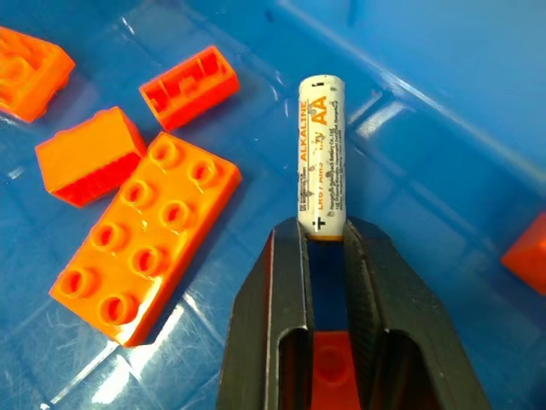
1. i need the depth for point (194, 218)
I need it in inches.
It's 4.1 inches away.
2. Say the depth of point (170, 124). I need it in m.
Estimated at 0.121 metres.
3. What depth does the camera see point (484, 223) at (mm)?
105 millimetres or so.
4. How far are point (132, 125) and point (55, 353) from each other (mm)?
My estimate is 79 millimetres.
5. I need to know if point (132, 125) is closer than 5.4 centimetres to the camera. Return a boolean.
false
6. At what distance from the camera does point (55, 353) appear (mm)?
Approximately 103 millimetres.
